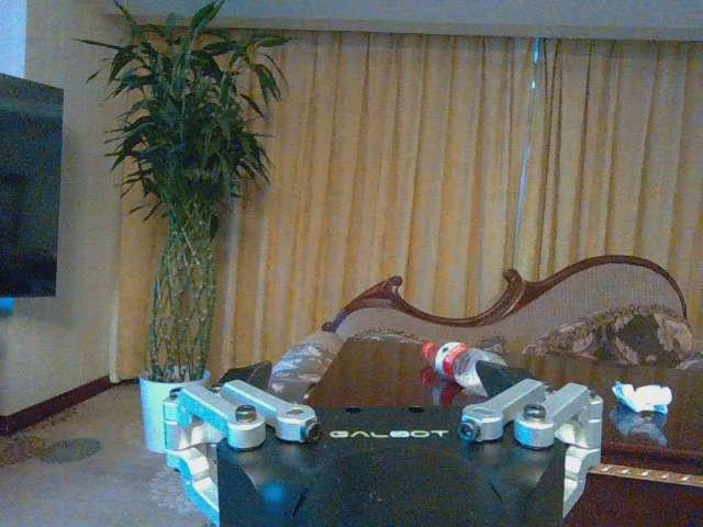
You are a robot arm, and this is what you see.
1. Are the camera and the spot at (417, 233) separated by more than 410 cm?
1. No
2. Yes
1
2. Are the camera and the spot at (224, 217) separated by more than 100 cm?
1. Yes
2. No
1
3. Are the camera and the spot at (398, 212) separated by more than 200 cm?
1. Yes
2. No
1
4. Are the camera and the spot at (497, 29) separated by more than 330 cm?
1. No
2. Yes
1
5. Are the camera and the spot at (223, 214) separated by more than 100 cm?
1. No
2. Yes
2
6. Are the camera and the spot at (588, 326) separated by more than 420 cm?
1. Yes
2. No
2
